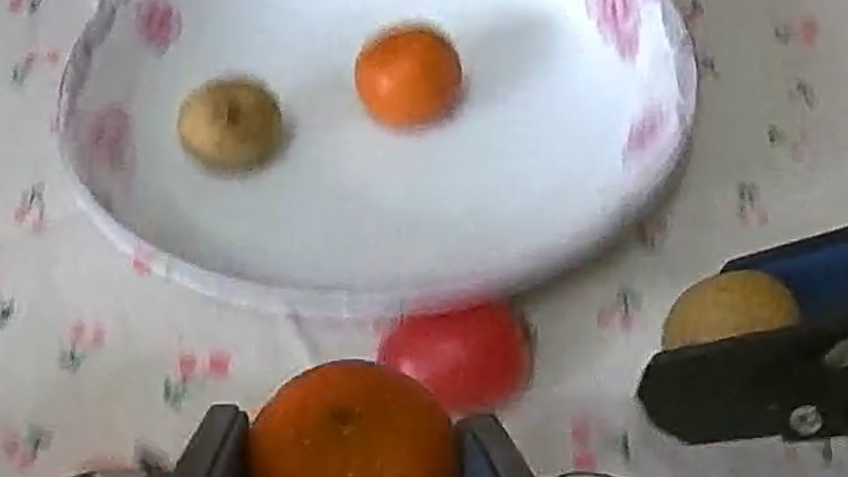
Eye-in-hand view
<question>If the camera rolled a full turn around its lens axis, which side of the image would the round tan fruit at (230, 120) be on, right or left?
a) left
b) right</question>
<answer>a</answer>
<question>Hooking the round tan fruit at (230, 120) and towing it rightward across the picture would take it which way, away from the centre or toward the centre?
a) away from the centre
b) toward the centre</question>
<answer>b</answer>
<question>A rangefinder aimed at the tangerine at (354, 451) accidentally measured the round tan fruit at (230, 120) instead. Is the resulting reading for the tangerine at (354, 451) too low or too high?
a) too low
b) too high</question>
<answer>b</answer>
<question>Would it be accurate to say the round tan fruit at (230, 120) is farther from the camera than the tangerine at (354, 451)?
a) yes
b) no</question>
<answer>a</answer>
